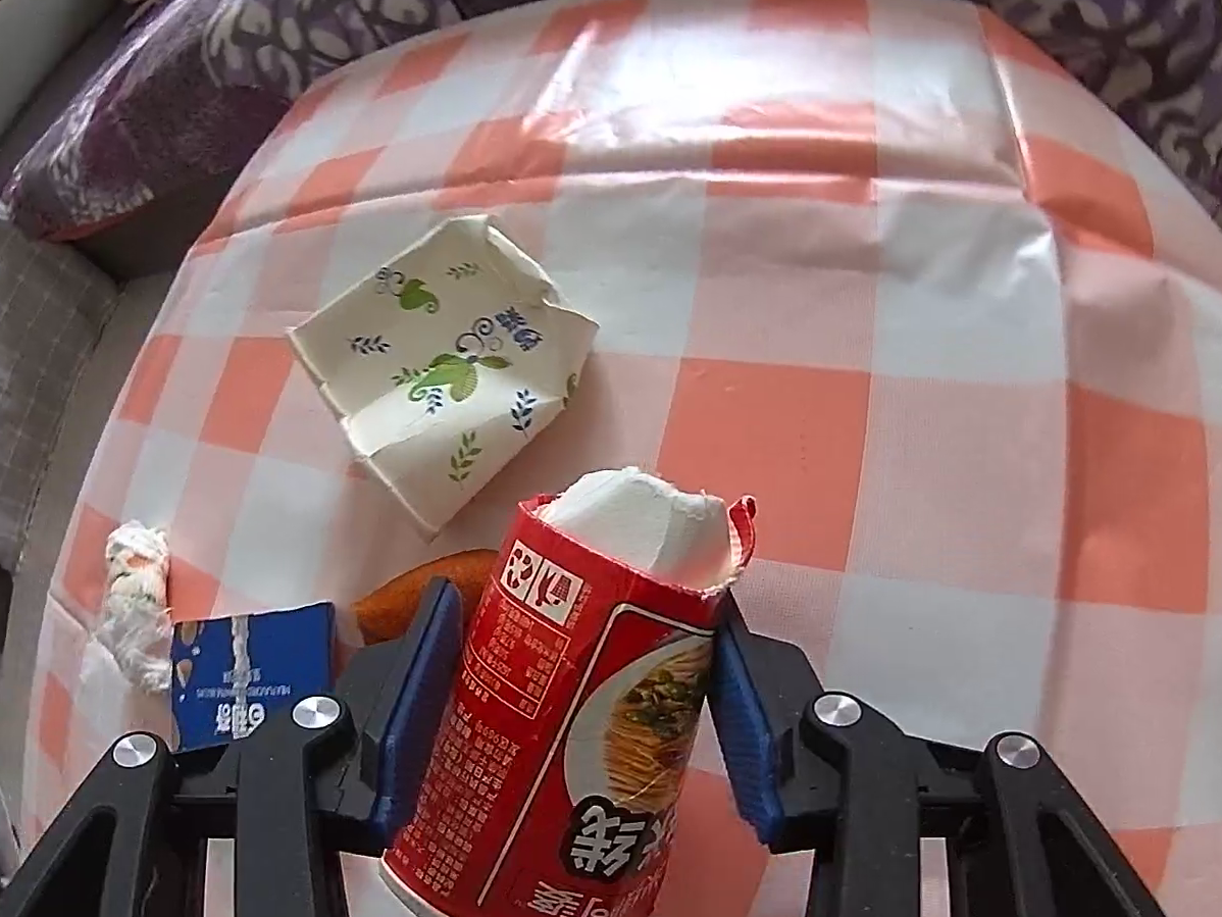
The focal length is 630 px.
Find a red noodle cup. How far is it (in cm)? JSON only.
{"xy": [543, 824], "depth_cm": 9.0}
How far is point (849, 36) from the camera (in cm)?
21.0
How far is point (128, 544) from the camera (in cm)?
22.8
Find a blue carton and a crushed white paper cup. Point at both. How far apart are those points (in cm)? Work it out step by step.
Blue carton: at (237, 667), depth ≈ 18.2 cm
Crushed white paper cup: at (447, 359), depth ≈ 18.8 cm
Offset in the image plane ≈ 12.8 cm
Depth offset = 18.8 − 18.2 = 0.6 cm
Total distance = √(offset in the image plane² + depth offset²) = √(12.8² + 0.6²) = 12.8 cm
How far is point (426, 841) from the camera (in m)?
0.094
